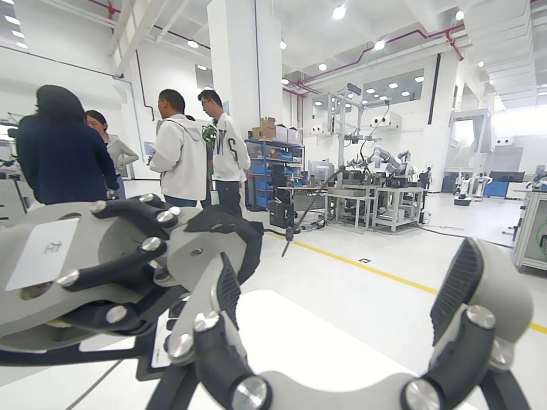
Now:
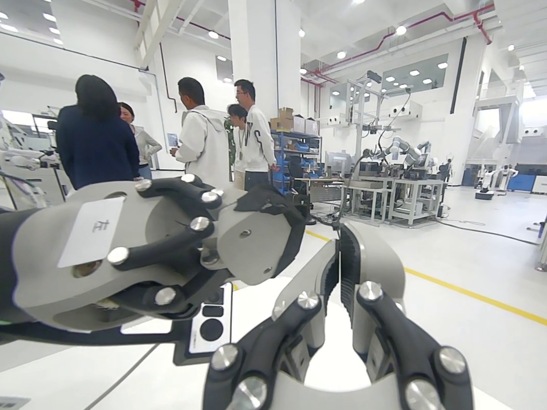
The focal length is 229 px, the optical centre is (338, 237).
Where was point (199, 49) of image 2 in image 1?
[177, 57]
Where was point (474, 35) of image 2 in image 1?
[447, 52]
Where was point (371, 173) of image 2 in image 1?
[354, 181]
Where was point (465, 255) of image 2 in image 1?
[445, 259]
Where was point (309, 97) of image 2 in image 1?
[291, 107]
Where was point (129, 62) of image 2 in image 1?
[102, 69]
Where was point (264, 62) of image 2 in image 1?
[245, 73]
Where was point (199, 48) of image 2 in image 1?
[178, 56]
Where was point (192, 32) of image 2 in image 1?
[170, 41]
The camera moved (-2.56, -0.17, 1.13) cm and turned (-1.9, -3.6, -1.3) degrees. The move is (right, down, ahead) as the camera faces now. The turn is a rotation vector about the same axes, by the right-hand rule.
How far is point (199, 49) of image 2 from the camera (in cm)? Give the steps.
In image 1: (177, 57)
Lens distortion: small
Without the rotation = (177, 57) rotated by (1.9, 3.6, 1.3) degrees = (198, 49)
Parallax in x = 198 - 199 = -1 px, too small to triangulate
Estimated depth ≈ 623.8 cm
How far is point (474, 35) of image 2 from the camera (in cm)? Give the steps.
In image 1: (447, 52)
Lens distortion: small
Without the rotation = (447, 52) rotated by (1.9, 3.6, 1.3) degrees = (473, 35)
Parallax in x = 473 - 474 = -1 px, too small to triangulate
Estimated depth ≈ 565.3 cm
